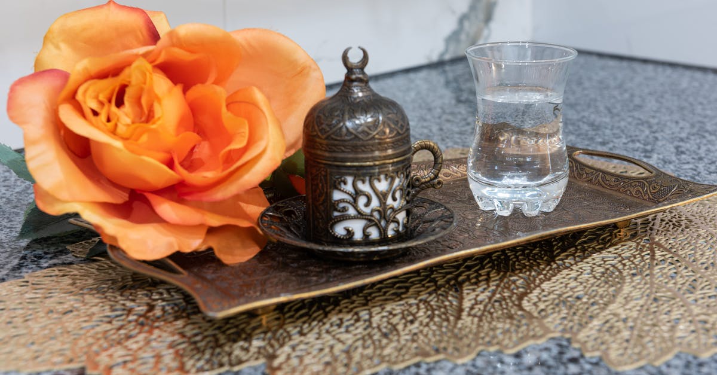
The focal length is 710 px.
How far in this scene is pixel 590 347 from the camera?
16.8 inches

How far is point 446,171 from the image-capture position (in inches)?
27.3

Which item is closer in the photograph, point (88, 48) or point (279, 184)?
point (88, 48)

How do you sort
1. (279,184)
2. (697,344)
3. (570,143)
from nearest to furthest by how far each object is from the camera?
1. (697,344)
2. (279,184)
3. (570,143)

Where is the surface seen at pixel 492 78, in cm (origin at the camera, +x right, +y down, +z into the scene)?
(11, -9, 57)

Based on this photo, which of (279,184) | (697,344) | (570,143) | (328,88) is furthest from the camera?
(328,88)

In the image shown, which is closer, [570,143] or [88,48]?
[88,48]

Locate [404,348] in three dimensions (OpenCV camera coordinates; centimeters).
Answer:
(3, 9, 42)

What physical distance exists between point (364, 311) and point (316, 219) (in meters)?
0.07

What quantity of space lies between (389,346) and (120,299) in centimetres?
19

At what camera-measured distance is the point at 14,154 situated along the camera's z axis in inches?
21.7

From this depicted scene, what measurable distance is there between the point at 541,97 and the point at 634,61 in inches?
41.8

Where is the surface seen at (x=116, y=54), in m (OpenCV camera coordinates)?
(-0.16, -0.09, 0.46)

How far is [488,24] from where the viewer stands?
61.1 inches

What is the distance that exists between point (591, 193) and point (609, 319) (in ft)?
0.73

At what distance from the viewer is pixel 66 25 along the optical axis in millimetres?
483

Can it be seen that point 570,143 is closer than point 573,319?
No

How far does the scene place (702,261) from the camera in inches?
21.5

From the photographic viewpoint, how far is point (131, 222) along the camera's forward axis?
0.47 metres

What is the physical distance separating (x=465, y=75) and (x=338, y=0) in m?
0.31

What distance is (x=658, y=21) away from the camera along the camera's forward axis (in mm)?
1464

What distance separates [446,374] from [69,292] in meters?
0.27

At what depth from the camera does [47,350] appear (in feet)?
1.38
